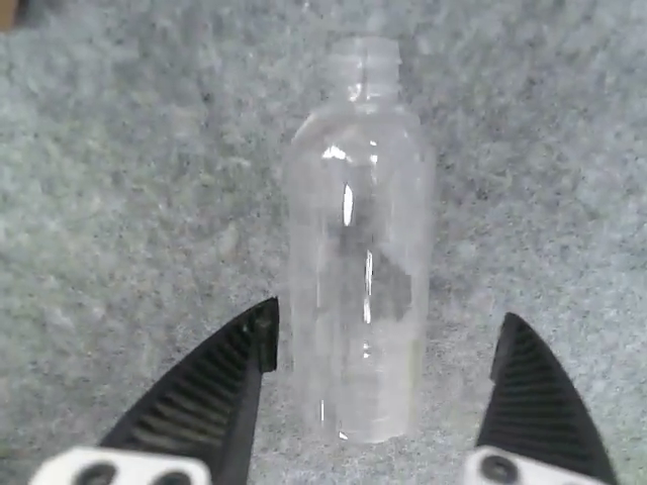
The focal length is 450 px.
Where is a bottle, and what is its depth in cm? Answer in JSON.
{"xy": [360, 171], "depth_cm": 13.3}
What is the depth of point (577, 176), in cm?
16.0
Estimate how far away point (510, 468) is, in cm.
7.6
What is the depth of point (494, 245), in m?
0.164
